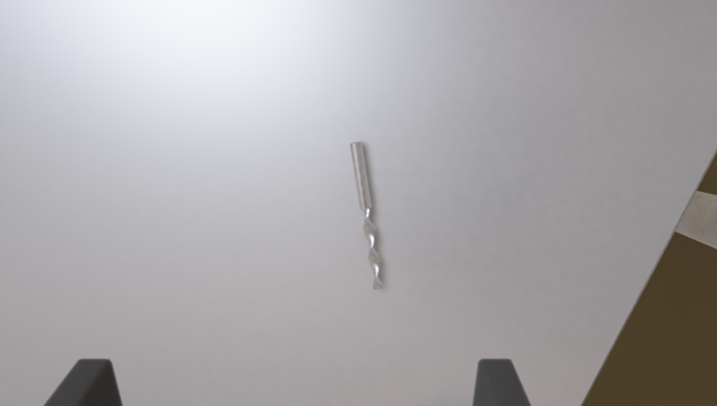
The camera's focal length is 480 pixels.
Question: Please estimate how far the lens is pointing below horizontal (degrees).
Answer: 77 degrees.

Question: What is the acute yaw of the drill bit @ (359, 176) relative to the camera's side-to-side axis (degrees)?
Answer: 81 degrees.

